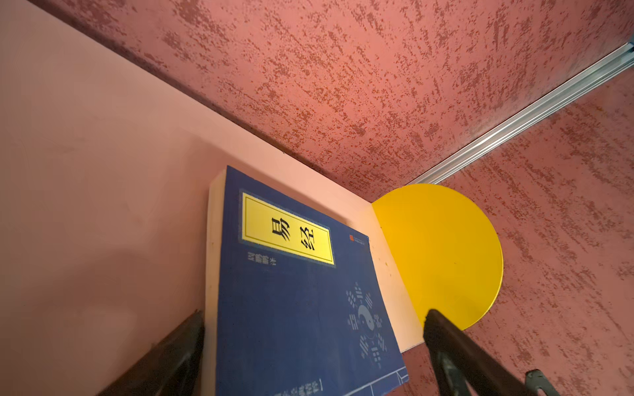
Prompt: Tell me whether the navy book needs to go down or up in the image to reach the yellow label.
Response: up

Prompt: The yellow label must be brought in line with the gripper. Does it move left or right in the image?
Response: right

